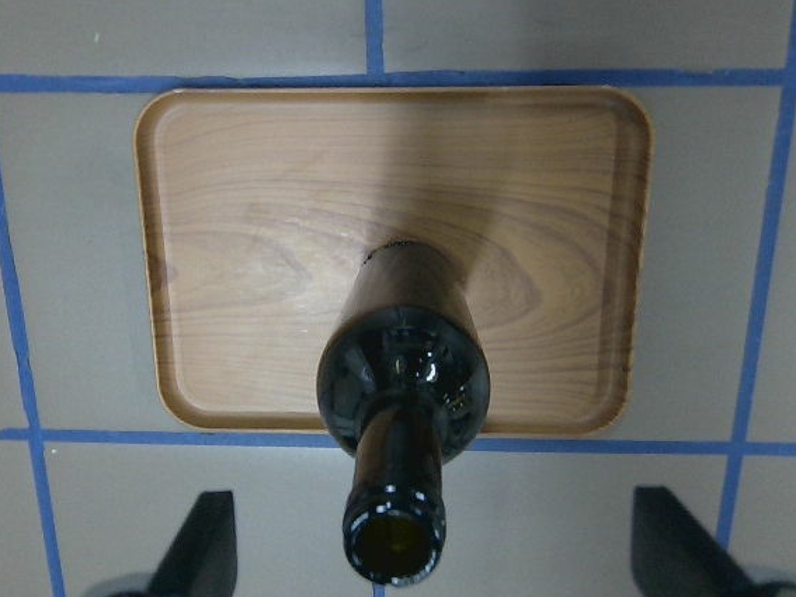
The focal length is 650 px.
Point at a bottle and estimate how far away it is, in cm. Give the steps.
Pixel: (405, 379)
Endpoints: (328, 426), (487, 398)
Span in the image = √((487 − 328)² + (426 − 398)²) = 161 px
Actual span ≈ 6.4 cm
Distance from the camera = focal length × actual span / span in the image = 650 × 6.4 / 161 = 25.8 cm
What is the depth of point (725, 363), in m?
0.422
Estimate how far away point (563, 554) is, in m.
0.464
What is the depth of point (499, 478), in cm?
45.1
